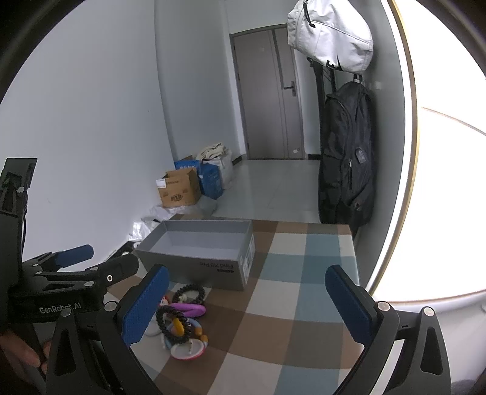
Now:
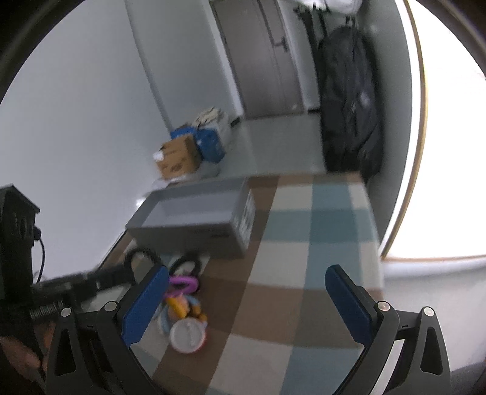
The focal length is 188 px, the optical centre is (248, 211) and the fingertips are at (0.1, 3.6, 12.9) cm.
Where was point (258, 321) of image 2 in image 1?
[254, 344]
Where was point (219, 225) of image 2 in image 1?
[226, 262]
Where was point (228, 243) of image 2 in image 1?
[230, 277]
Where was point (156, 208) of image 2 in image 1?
[163, 237]
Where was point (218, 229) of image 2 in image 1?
[224, 265]
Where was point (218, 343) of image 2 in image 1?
[216, 360]
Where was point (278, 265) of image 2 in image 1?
[272, 300]
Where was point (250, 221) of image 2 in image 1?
[250, 260]
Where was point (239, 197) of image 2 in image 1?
[245, 239]
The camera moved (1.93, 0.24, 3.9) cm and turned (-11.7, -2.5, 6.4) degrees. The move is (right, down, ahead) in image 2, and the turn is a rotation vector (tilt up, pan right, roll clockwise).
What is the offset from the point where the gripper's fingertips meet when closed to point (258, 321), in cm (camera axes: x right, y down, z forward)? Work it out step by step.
Match in image 1: (254, 344)
Lens distortion: too large to triangulate
Estimated depth ≈ 16.6 cm
Right of the camera ≈ 1.1 cm
Down from the camera ≈ 11.1 cm
Offset = (right, down, depth) − fingertips = (1.1, 11.1, 16.6) − (0.1, 3.6, 12.9) = (1.0, 7.5, 3.7) cm
Between the fingers? no
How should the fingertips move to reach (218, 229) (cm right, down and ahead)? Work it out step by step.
Match in image 1: (224, 265)
Lens distortion: small
Corrected for the turn = (224, 265) rotated by (11.7, 2.5, -6.4) degrees = (237, 227)
Disparity in x = 237 − 218 = 19 px
Pixels from centre = 237 − 248 = -11 px
Depth = (focal length × move right − pixels from centre × move ahead) / disparity = (188 × 1.93 − (-11) × 3.9) / 19 = (362.84 − (-42.9)) / 19 = 405.74 / 19 = 21.4 cm
Right of the camera = (x − centre x) × depth / focal length = (218 − 248) × 21.4 / 188 = -3.4 cm
Down from the camera = (y − centre y) × depth / focal length = (229 − 211) × 21.4 / 188 = 2.0 cm
Offset = (right, down, depth) − fingertips = (-3.4, 2.0, 21.4) − (0.1, 3.6, 12.9) = (-3.5, -1.6, 8.5) cm
Between the fingers? no
